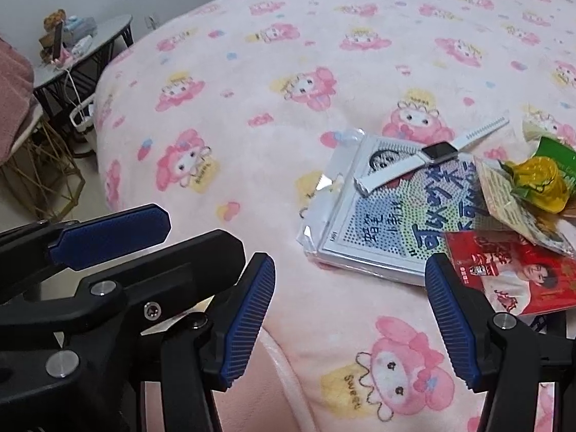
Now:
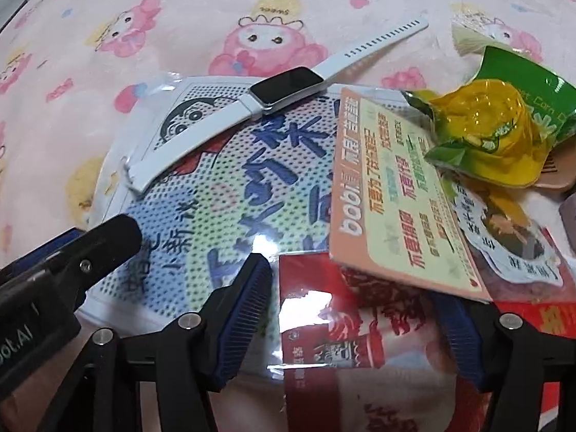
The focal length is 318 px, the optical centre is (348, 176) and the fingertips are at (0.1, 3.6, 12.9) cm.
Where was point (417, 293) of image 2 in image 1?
[507, 249]
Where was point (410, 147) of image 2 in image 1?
[503, 187]
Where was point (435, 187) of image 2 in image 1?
[515, 206]
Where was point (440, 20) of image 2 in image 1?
[516, 118]
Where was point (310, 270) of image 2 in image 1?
[462, 236]
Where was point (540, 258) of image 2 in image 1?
[561, 242]
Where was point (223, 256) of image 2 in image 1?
[420, 227]
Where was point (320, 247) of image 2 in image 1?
[465, 227]
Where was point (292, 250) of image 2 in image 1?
[453, 227]
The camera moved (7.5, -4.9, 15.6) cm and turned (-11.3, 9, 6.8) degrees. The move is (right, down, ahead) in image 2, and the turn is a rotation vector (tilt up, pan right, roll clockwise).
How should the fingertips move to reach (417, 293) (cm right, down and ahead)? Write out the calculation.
Same point in image 1: (507, 249)
Lens distortion: large, but it mostly cancels out here
Corrected for the turn = (507, 249) rotated by (11.3, -9, -6.8) degrees = (450, 168)
Parallax in y = 168 - 293 = -125 px
Pixels from centre = 168 - 176 = -8 px
Depth = (focal length * move down - pixels from centre * move ahead) / parallax = (318 * (-4.9) - (-8) * 15.6) / (-125) = (-1558.2 - (-124.8)) / (-125) = -1433.4 / (-125) = 11.5 cm
Right of the camera ~ 2.7 cm
Down from the camera ~ 4.5 cm
Offset = (right, down, depth) - fingertips = (2.7, 4.5, 11.5) - (0.1, 3.6, 12.9) = (2.6, 0.9, -1.4) cm
If I closed now, would that point be between the fingertips? maybe
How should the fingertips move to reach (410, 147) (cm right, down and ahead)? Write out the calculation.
Same point in image 1: (503, 187)
Lens distortion: large, but it mostly cancels out here
Corrected for the turn = (503, 187) rotated by (11.3, -9, -6.8) degrees = (444, 110)
Parallax in y = 110 - 147 = -37 px
Pixels from centre = 110 - 176 = -66 px
Depth = (focal length * move down - pixels from centre * move ahead) / parallax = (318 * (-4.9) - (-66) * 15.6) / (-37) = (-1558.2 - (-1029.6)) / (-37) = -528.6 / (-37) = 14.3 cm
Right of the camera = (x - centre x) * depth / focal length = (410 - 348) * 14.3 / 318 = 2.8 cm
Down from the camera = (y - centre y) * depth / focal length = (147 - 176) * 14.3 / 318 = -1.3 cm
Offset = (right, down, depth) - fingertips = (2.8, -1.3, 14.3) - (0.1, 3.6, 12.9) = (2.7, -4.9, 1.4) cm
If I closed now, would that point be between the fingertips? no
